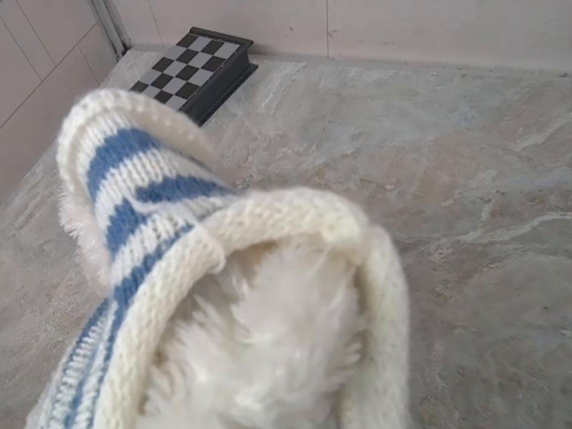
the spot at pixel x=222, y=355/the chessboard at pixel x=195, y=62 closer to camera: The spot at pixel x=222, y=355.
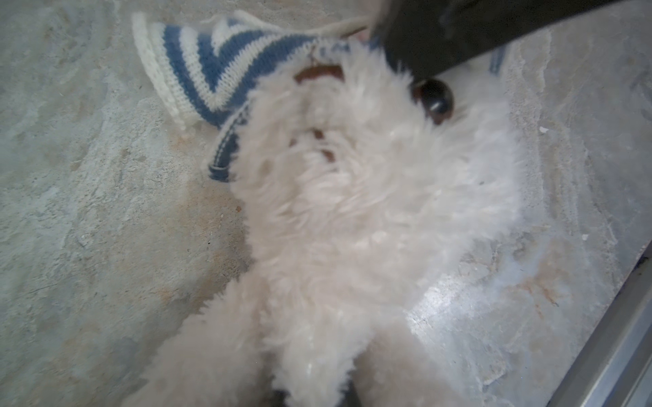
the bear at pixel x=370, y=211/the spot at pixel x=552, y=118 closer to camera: The bear at pixel x=370, y=211.
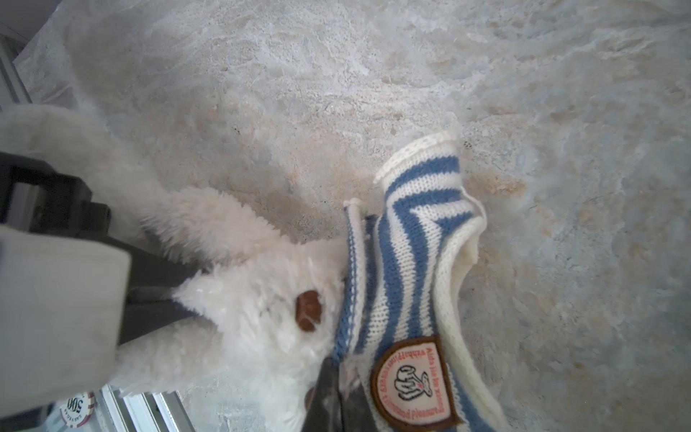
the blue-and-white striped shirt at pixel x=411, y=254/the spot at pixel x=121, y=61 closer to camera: The blue-and-white striped shirt at pixel x=411, y=254.
